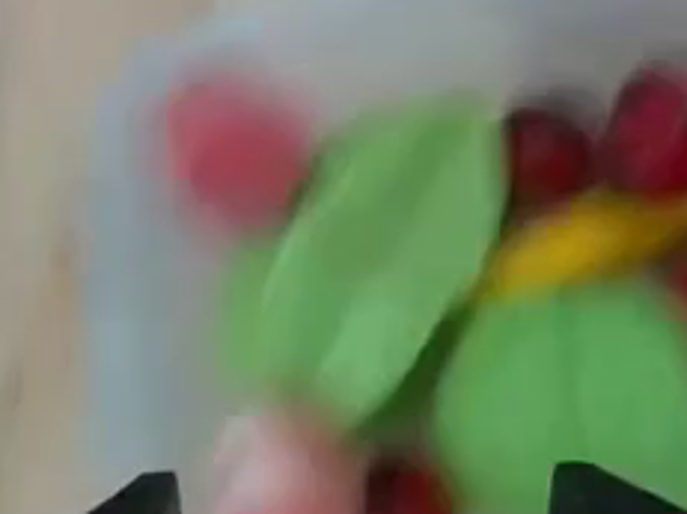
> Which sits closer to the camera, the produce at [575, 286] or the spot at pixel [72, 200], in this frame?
Should be the produce at [575, 286].
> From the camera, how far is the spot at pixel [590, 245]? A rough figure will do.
The depth is 7 inches.
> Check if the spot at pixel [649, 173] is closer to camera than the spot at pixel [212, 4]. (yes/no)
yes
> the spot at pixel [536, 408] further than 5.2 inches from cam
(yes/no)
yes
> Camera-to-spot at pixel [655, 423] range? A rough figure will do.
Close to 6 inches.
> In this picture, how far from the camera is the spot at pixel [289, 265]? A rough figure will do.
Close to 7 inches.
